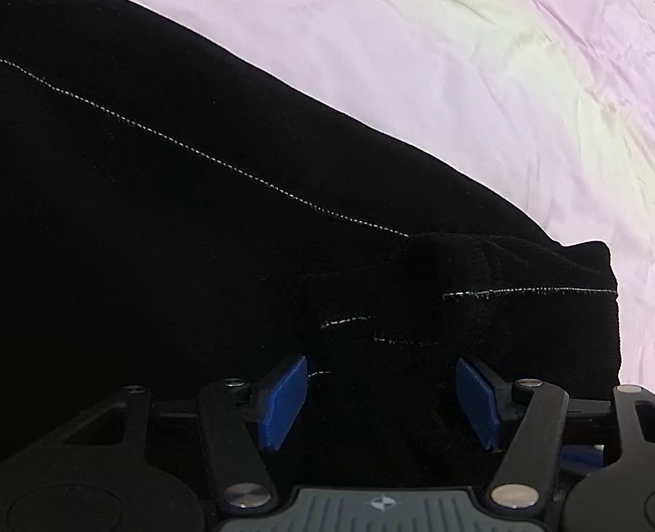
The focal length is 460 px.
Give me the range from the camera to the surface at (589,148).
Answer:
42.4 cm
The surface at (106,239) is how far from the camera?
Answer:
14.5 cm
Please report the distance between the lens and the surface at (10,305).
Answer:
12.4 cm
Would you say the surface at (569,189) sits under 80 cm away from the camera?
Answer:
Yes
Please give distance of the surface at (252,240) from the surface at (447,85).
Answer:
21.9 cm
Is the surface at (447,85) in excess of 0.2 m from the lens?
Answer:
Yes
